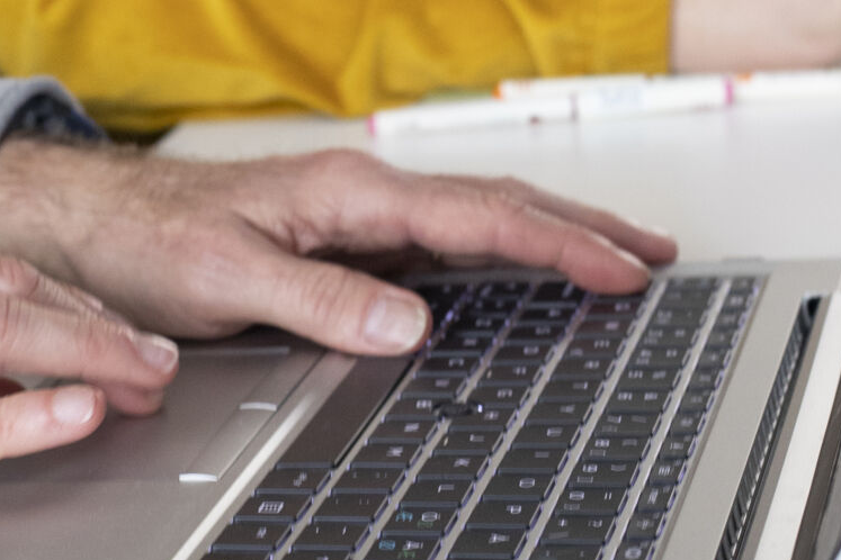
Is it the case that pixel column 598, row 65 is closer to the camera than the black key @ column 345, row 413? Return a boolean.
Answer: false
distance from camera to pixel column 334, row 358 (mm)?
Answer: 1068 millimetres
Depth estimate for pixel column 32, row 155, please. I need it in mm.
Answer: 1275 millimetres
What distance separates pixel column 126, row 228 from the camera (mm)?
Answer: 1184 millimetres
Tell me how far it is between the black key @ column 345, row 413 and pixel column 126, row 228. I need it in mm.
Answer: 240 millimetres
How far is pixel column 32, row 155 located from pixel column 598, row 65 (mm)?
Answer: 409 millimetres
